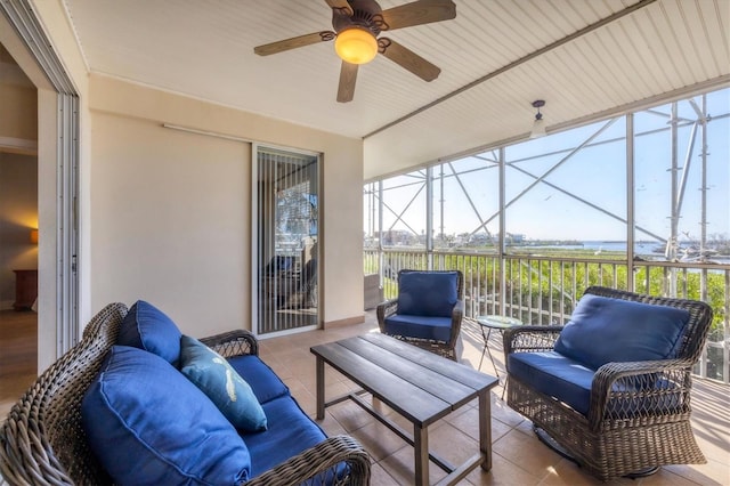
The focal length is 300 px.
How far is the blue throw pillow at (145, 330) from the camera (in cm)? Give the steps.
Opposite edges: (120, 326), (180, 350)
True size ≈ 27.6 cm
Size in pixels = √((180 − 120)² + (350 − 326)²) = 65 px
Depth = focal length × true size ÷ size in pixels = 300 × 27.6 ÷ 65 = 127.4 cm
